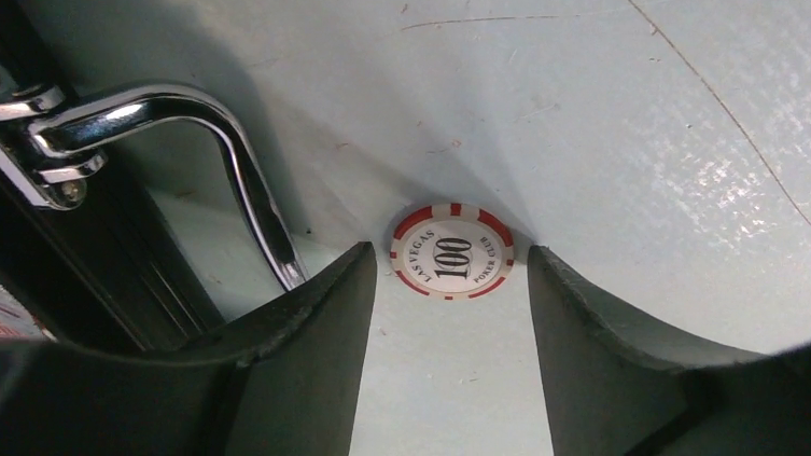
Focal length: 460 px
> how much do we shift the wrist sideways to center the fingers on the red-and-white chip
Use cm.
Right by 0.2 centimeters
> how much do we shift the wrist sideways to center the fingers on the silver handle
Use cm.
Left by 7.2 centimeters
